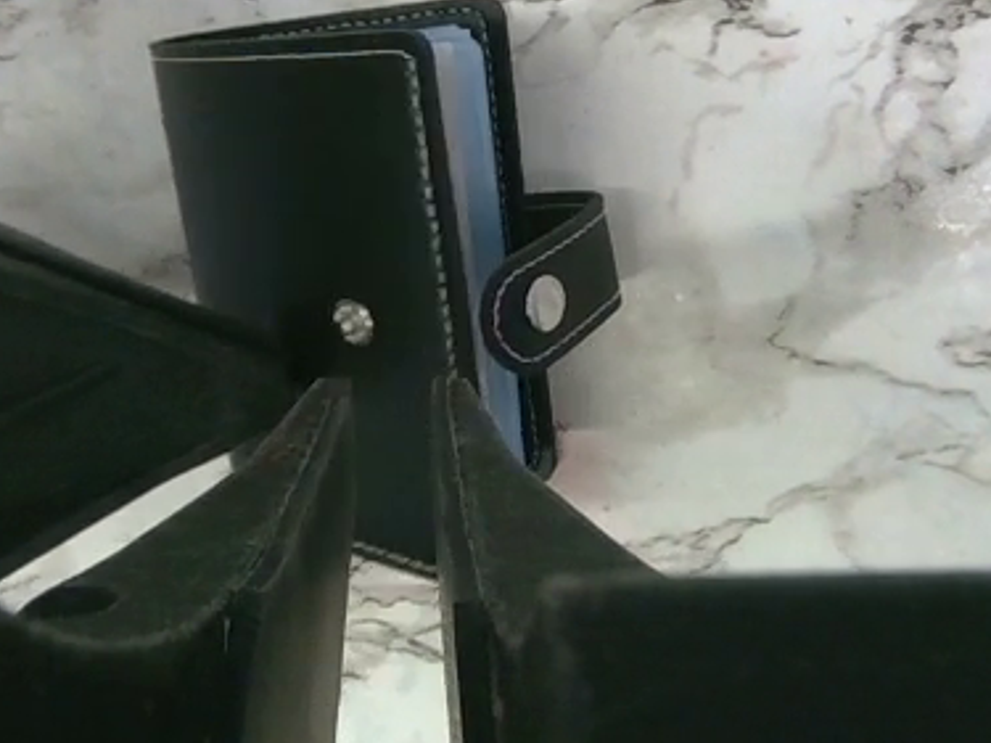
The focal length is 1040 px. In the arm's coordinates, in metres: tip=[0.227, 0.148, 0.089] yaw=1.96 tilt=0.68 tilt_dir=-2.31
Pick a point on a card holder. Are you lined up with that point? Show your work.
Card holder: pixel (363, 220)
Where the gripper would land if lowered straight down: (452, 341)
Gap right in the picture ≈ -0.016 m
Gap up in the picture ≈ 0.019 m
Picture right, in the arm's axes = (cos(yaw), sin(yaw)) = (cos(1.96), sin(1.96)) = (-0.379, 0.925)
Picture up, in the arm's axes = (-sin(yaw), cos(yaw)) = (-0.925, -0.379)
Move = gap right × picture right + gap up × picture up = -0.016 × (-0.379, 0.925) + 0.019 × (-0.925, -0.379) = (-0.012, -0.022) m
Target = tip + move = (0.227, 0.148) + (-0.012, -0.022) = (0.215, 0.126) m
Distance to move = √((-0.012)² + (-0.022)²) = 0.025 m
Lined up (within 0.02 m)? 0.025 ≥ 0.02, so no
